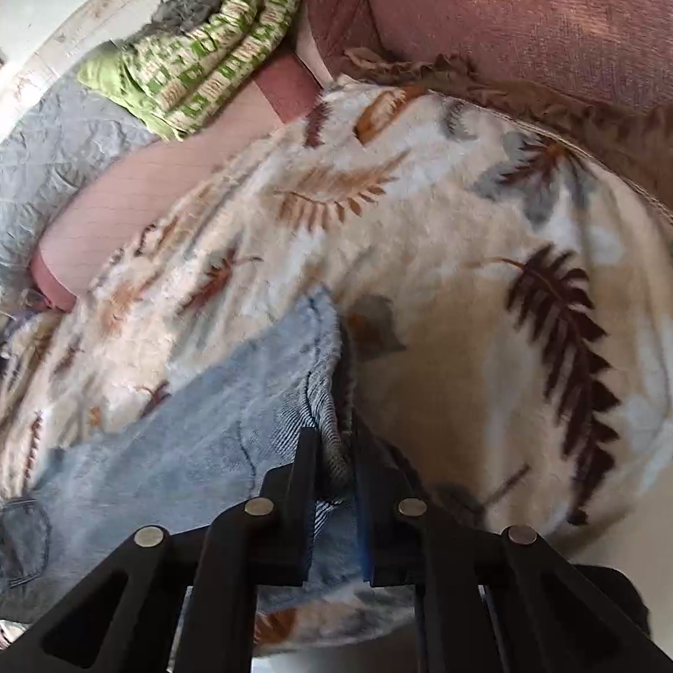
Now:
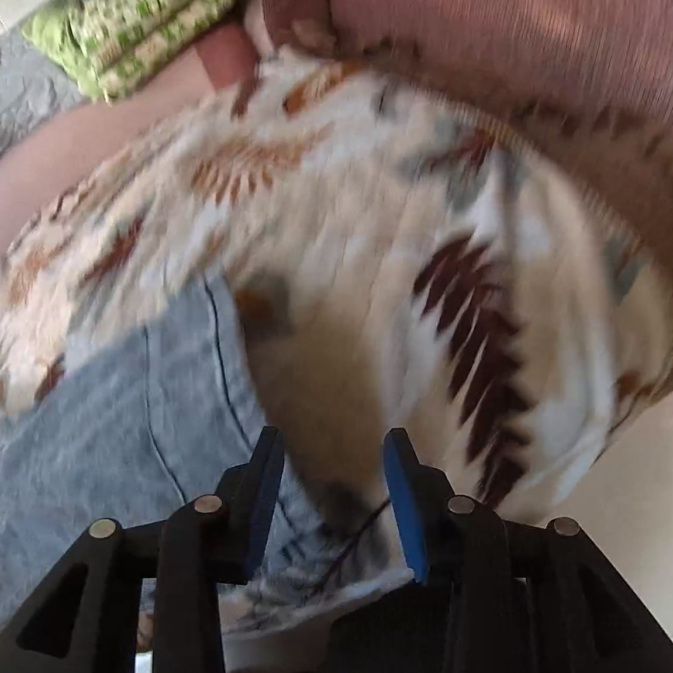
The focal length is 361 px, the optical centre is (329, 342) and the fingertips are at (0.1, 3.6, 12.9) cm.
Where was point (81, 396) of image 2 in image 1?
[189, 409]
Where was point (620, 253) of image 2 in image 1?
out of view
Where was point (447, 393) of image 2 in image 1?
[543, 395]
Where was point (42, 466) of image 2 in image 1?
[143, 472]
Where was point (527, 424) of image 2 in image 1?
[614, 419]
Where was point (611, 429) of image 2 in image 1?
out of view
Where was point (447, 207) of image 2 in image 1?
[527, 220]
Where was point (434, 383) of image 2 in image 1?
[531, 388]
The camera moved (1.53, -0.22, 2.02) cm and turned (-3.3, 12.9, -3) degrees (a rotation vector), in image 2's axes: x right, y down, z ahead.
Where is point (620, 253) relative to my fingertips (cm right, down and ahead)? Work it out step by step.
Match in image 1: out of view, so can't triangulate
Depth ≈ 17.9 cm
Right of the camera ≈ 19.7 cm
Down from the camera ≈ -6.0 cm
From the fingertips = (right, down, depth) - fingertips = (19.7, -6.0, 17.9) - (0.1, 3.6, 12.9) = (19.6, -9.6, 5.0) cm
Is that point where the fingertips would close? no
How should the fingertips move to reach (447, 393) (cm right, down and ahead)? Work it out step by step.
Match in image 1: (543, 395)
Lens distortion: too large to triangulate
Depth ≈ 17.6 cm
Right of the camera ≈ 6.0 cm
Down from the camera ≈ 2.6 cm
From the fingertips = (right, down, depth) - fingertips = (6.0, 2.6, 17.6) - (0.1, 3.6, 12.9) = (5.9, -1.0, 4.7) cm
Is that point where the fingertips would close? no
